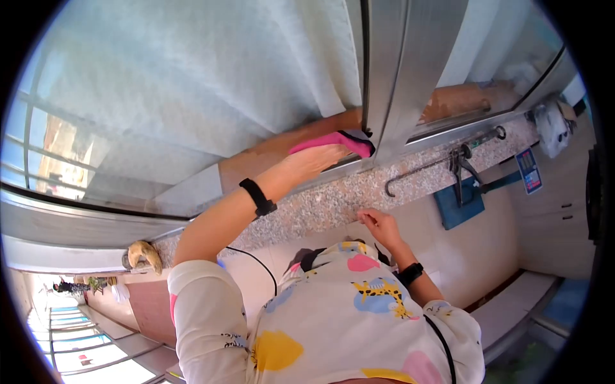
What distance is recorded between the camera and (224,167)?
0.679 m

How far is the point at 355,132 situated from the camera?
31.7 centimetres

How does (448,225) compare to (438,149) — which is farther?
(448,225)

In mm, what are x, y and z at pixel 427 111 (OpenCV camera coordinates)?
(423, -279, 522)

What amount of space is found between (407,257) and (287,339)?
1.103 ft

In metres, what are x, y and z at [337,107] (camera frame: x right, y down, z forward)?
(0.101, -0.244, 0.515)

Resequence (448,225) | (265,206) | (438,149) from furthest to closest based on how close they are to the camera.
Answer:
(448,225), (438,149), (265,206)

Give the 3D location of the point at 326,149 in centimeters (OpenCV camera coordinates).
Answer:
(4.3, -7.7, 33.4)

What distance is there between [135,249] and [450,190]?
1899 mm

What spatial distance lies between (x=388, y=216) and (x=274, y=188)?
11.05 inches

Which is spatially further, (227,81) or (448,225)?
(448,225)

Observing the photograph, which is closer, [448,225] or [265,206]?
[265,206]

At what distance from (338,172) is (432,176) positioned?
11.53 inches

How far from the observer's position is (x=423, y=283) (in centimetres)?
34.5

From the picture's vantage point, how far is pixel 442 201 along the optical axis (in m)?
1.088

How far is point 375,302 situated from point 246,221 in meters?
0.233

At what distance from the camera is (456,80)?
0.452 metres

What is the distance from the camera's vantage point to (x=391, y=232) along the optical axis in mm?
418

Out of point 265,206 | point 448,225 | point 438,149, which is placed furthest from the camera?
point 448,225

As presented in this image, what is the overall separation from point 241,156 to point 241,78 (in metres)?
0.361

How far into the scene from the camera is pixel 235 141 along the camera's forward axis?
63.6cm

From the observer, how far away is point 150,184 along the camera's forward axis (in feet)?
2.059

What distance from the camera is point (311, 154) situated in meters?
0.341
